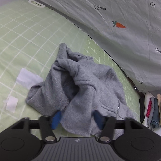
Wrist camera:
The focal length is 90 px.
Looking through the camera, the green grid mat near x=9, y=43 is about 171 mm away.
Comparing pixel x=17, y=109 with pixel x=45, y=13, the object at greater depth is pixel x=45, y=13.
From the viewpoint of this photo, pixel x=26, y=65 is 189 mm away.
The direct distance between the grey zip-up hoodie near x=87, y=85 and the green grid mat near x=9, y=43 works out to 221 mm.
